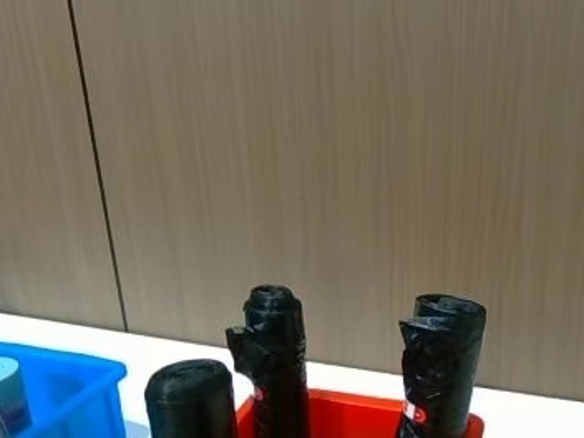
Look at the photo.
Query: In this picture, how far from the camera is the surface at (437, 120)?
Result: 57.8 cm
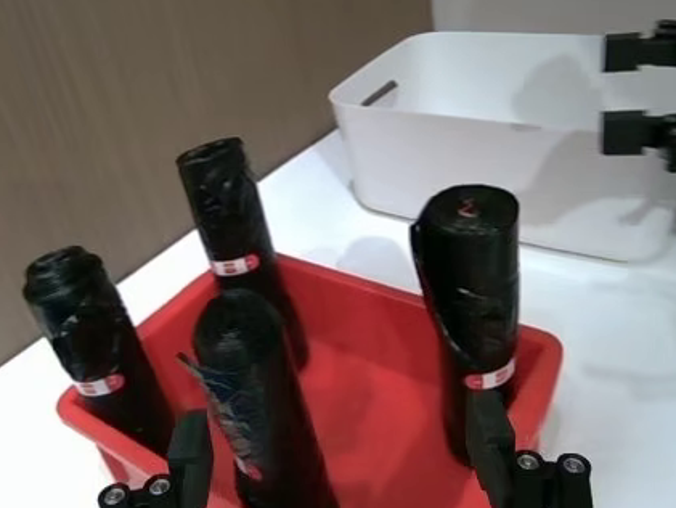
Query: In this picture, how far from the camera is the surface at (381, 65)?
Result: 62.9 cm
